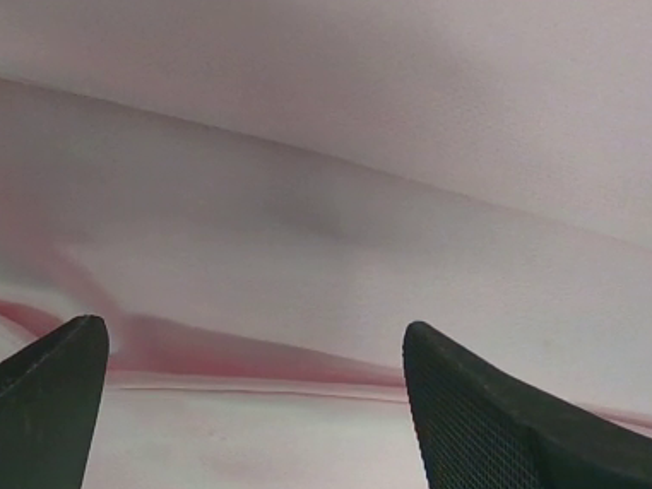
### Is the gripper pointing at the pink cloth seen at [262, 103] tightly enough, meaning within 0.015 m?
No

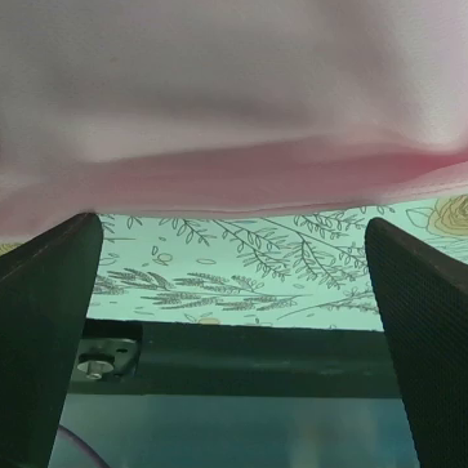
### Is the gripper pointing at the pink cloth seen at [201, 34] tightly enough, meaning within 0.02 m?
No

